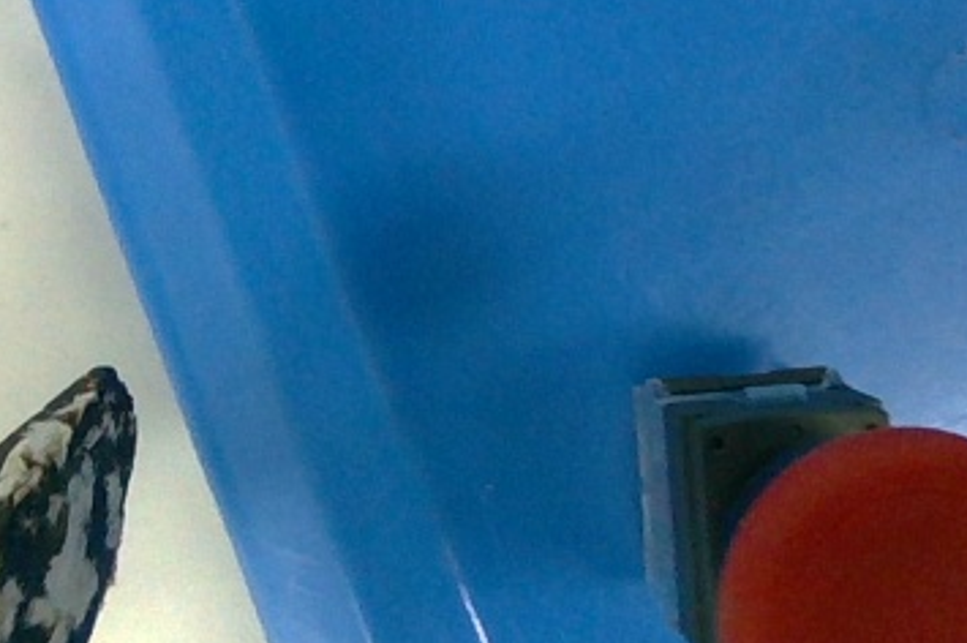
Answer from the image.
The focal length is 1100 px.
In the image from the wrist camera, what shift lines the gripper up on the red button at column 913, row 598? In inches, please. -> right 1.1 inches, down 0.5 inches
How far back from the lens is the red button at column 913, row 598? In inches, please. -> 3.8 inches
